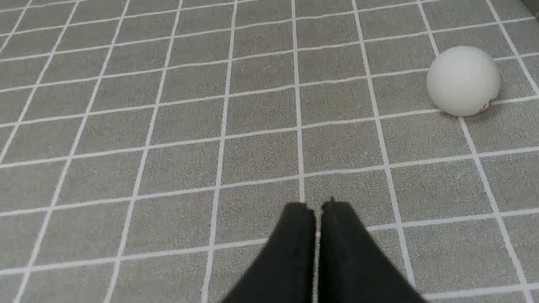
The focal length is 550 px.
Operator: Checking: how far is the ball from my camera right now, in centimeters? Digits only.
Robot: 30.5
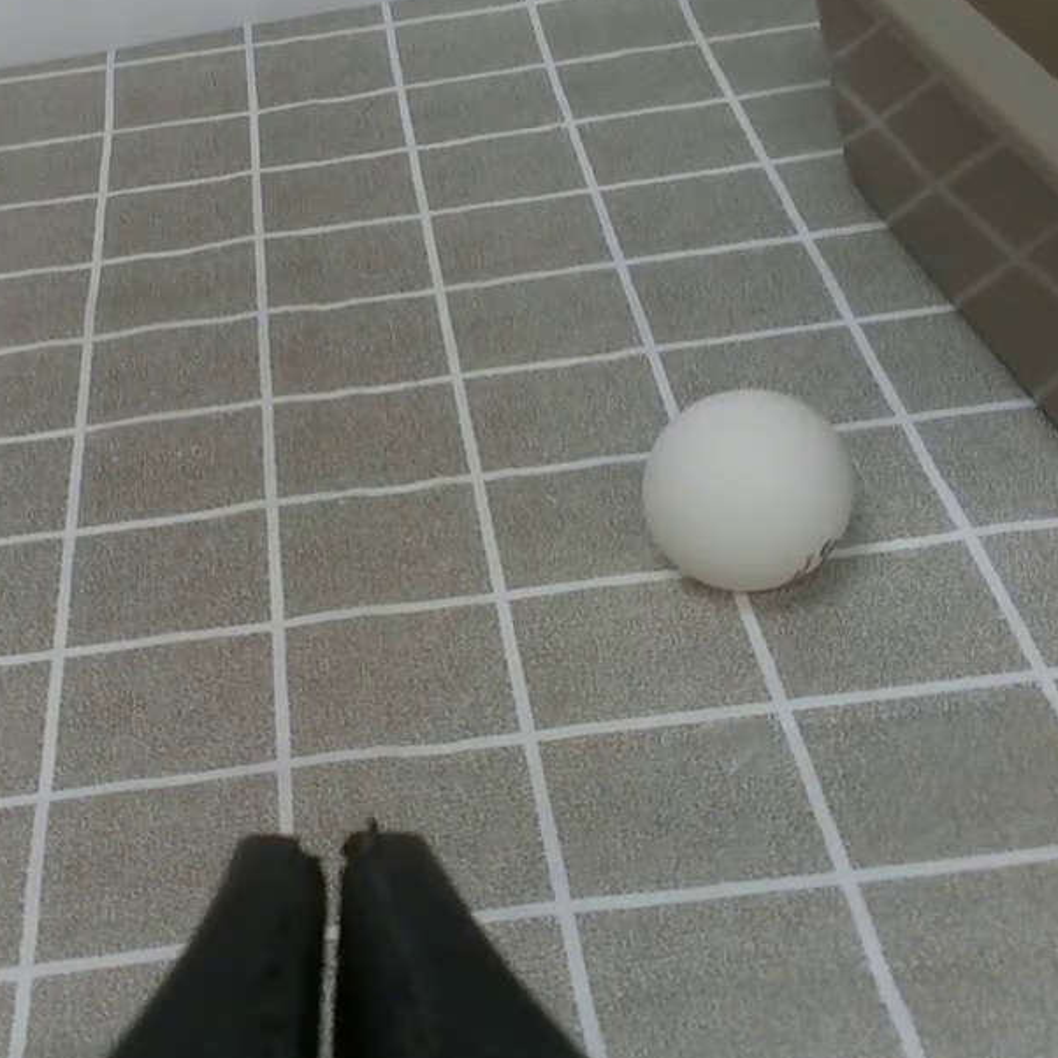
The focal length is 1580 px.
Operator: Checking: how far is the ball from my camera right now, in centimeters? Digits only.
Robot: 30.6
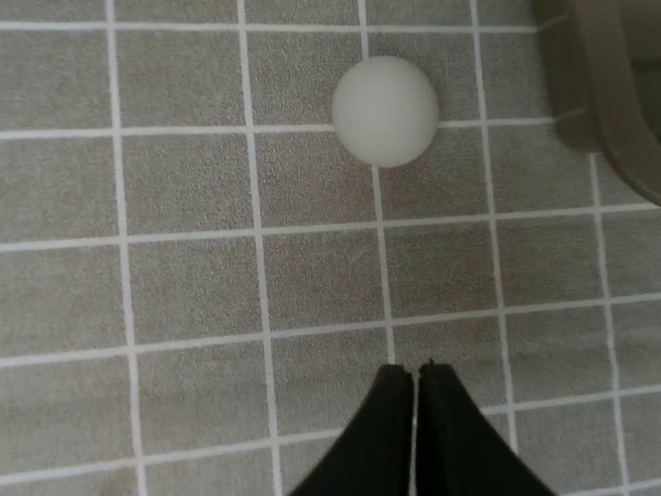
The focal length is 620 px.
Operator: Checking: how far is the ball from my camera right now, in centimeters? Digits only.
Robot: 21.8
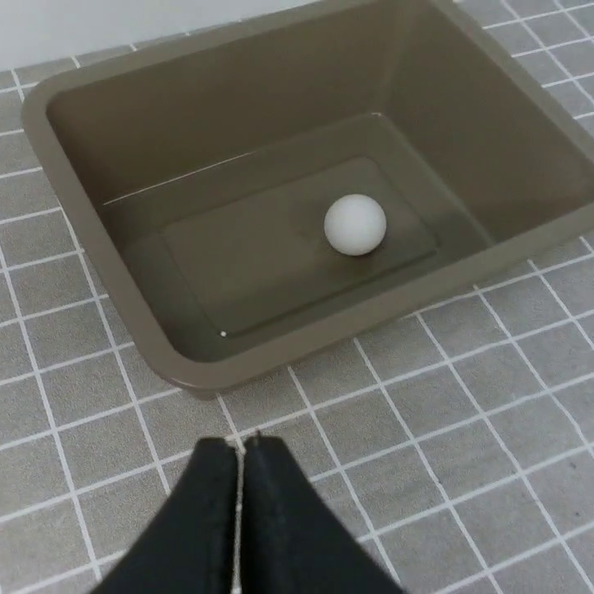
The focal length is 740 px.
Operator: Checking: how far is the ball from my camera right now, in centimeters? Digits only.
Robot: 47.9
